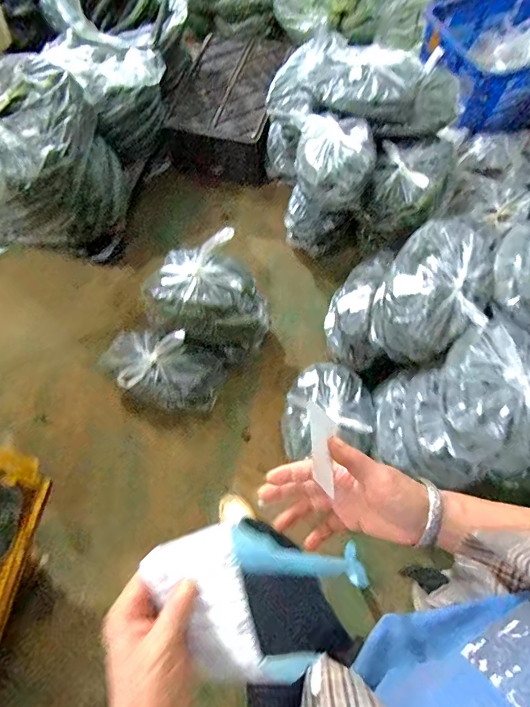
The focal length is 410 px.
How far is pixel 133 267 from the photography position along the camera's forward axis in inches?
62.00

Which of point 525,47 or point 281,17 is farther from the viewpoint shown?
point 281,17

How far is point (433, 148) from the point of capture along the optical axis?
124.6cm

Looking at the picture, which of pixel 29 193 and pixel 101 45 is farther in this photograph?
pixel 101 45

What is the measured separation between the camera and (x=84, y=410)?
1.429 metres

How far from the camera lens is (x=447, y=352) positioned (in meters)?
1.001

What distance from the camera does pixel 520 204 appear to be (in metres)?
1.378

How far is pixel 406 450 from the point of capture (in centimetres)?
104.0

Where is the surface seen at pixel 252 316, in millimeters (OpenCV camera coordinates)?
(-37, -110, 1227)

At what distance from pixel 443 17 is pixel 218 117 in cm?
88.1

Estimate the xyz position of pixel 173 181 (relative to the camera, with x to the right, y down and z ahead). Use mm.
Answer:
(-365, -682, 1633)

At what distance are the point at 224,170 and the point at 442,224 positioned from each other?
913 millimetres

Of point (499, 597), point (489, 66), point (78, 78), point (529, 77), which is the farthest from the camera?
point (489, 66)

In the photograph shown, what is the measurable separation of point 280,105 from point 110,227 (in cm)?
69.8

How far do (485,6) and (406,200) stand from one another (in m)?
0.965

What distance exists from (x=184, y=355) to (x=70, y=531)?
60.5 centimetres

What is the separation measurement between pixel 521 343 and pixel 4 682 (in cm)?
148.3

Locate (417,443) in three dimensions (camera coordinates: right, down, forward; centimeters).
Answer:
(37.1, 22.0, 100.1)

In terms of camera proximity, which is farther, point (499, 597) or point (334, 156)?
point (334, 156)

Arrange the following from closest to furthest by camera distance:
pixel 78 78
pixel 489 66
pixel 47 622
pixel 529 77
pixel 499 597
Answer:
pixel 499 597 < pixel 47 622 < pixel 78 78 < pixel 529 77 < pixel 489 66

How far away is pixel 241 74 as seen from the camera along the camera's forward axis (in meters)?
1.601

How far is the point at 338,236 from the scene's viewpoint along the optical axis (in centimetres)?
140.8

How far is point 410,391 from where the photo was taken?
1.066 meters
